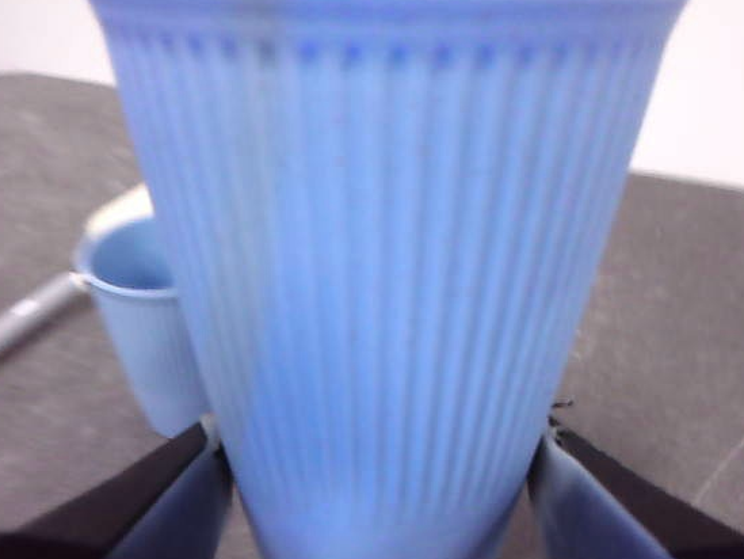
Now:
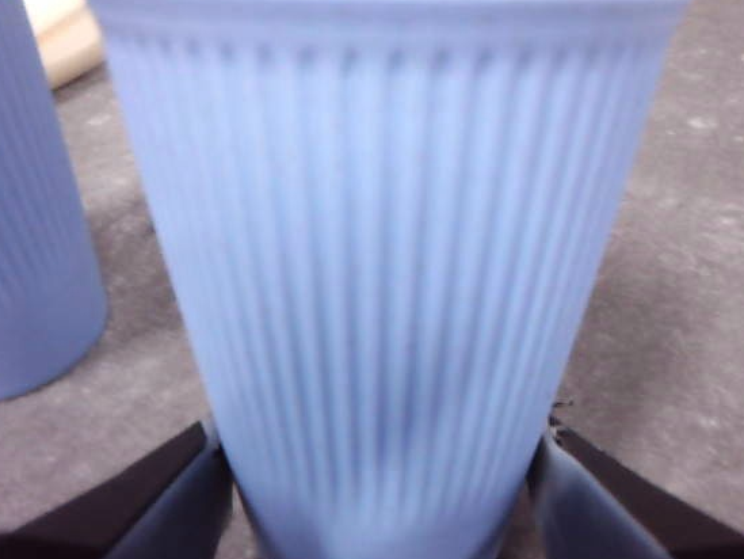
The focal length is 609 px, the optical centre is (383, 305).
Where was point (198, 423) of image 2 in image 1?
on the gripper
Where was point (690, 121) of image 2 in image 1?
hidden
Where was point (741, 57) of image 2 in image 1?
hidden
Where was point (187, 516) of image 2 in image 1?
on the gripper
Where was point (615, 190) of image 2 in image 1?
moved
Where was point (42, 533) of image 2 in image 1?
on the gripper
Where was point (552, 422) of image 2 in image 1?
on the gripper
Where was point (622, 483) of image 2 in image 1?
on the gripper
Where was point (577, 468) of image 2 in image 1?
on the gripper
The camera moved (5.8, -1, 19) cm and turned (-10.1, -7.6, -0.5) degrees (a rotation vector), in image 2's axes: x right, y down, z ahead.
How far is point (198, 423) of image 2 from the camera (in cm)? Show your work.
Match in image 1: it moves with the camera, so can't triangulate
Depth ≈ 11.5 cm
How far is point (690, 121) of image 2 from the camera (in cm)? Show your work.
Match in image 1: hidden, so can't triangulate
Depth ≈ 27.5 cm
